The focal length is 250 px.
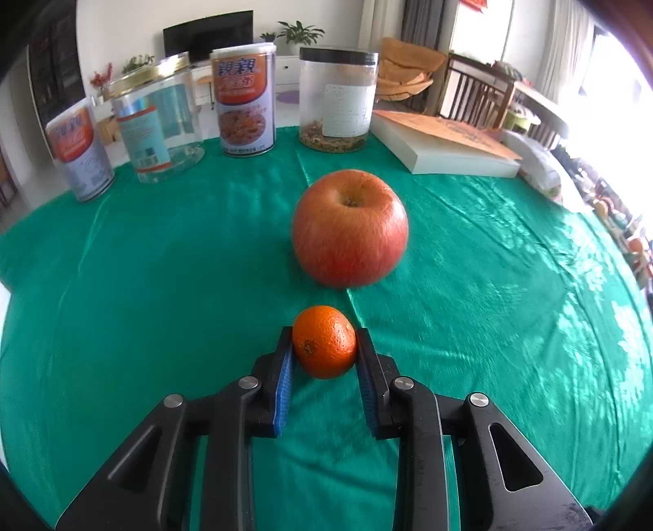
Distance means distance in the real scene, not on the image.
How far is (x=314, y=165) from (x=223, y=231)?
116 millimetres

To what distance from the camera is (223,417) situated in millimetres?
61

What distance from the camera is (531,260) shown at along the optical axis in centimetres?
18.3

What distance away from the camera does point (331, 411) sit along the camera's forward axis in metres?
0.11

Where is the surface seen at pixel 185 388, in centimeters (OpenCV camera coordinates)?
(-7.4, 6.3, 11.0)

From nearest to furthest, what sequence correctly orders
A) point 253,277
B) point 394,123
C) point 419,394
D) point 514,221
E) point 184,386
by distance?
point 419,394 → point 184,386 → point 253,277 → point 514,221 → point 394,123

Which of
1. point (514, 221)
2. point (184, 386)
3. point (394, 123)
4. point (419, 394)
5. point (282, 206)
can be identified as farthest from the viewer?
point (394, 123)

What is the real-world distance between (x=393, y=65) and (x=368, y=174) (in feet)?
7.14

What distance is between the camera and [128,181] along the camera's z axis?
0.716 feet

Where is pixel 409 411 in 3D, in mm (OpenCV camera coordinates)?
(26, 43, 65)

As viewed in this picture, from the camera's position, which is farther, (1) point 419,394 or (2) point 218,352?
(2) point 218,352

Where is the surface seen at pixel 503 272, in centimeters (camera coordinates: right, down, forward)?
(15.0, 0.2, 17.1)

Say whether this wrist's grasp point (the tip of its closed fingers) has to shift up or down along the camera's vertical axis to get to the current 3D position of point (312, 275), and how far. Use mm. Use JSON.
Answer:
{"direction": "up", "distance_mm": 32}

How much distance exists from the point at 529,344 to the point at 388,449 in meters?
0.13

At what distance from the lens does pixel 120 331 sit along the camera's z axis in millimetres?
122

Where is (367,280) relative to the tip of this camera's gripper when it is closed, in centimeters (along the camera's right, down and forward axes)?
(2.3, -2.9, 0.1)

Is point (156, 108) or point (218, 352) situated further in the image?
point (156, 108)

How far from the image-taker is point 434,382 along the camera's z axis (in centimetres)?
12.1

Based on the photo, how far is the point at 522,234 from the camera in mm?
204

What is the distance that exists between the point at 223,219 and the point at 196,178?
0.08 m

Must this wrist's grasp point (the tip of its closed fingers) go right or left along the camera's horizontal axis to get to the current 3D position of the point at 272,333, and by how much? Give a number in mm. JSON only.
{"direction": "left", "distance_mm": 28}

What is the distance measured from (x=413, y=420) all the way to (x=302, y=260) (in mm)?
102

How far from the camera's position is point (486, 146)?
262 mm

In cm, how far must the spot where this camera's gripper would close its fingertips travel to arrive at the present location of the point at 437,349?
6.9

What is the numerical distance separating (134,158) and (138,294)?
0.16m

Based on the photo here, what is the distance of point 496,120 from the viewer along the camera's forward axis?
3.989 ft

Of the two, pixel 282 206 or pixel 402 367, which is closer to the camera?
pixel 402 367
